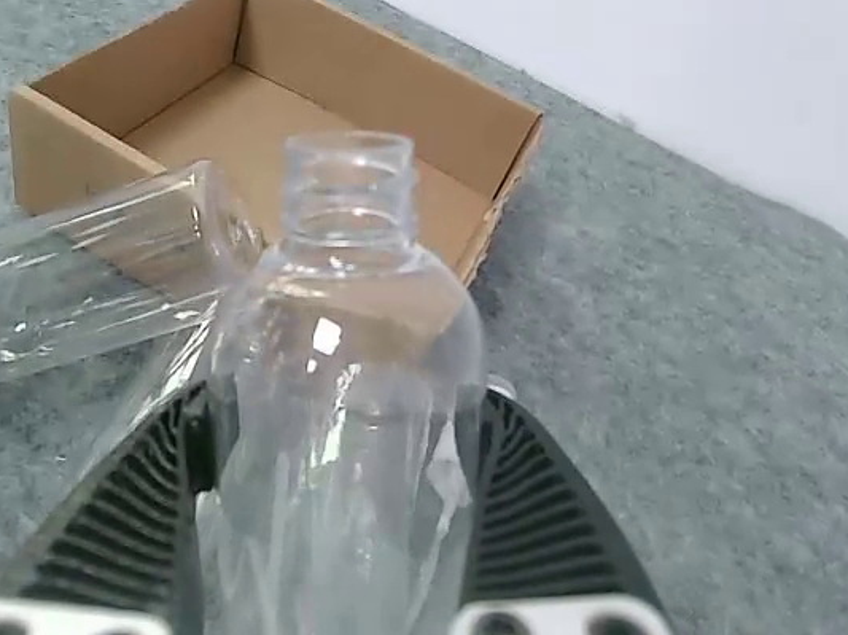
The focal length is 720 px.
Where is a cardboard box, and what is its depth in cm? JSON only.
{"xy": [253, 62], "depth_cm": 40.4}
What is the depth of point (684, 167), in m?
0.442
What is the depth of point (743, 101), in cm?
43.7
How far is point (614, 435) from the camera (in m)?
0.289
